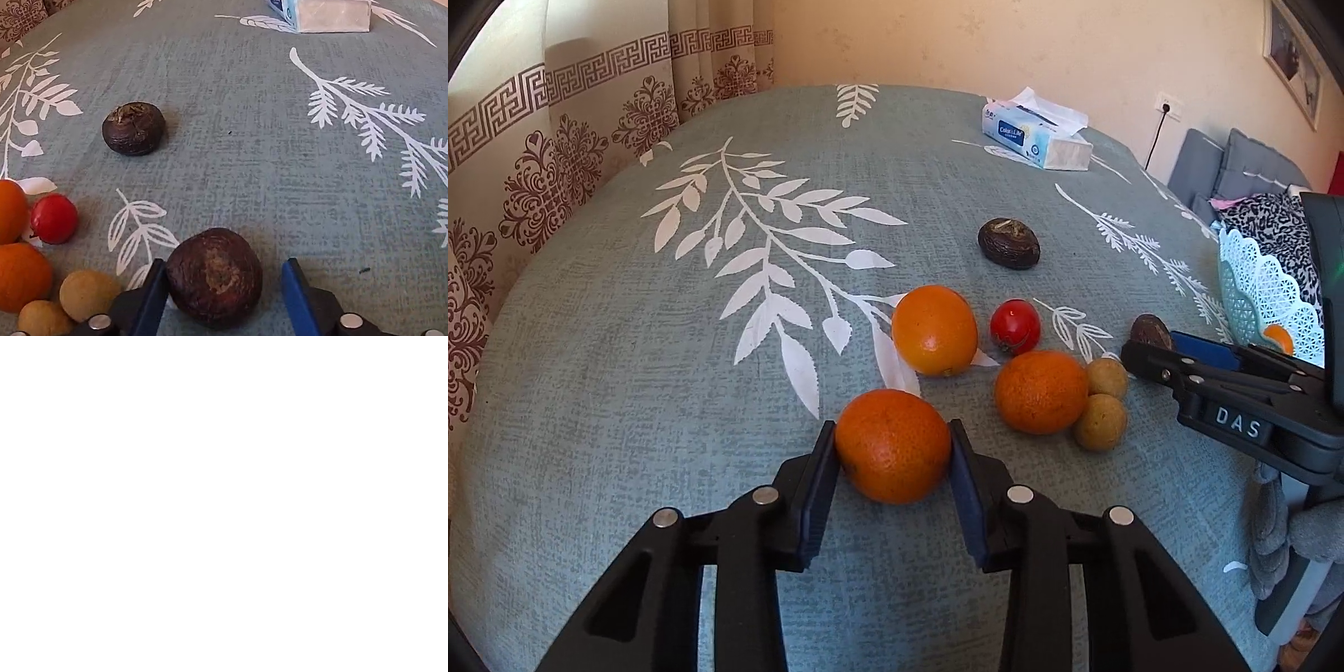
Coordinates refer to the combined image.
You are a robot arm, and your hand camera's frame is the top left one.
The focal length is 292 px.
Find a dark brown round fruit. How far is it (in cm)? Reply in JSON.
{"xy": [214, 278], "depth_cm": 10.7}
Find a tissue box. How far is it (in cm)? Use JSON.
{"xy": [314, 1], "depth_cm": 23.3}
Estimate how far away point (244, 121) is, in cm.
18.7
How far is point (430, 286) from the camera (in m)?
0.109
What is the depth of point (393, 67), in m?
0.217
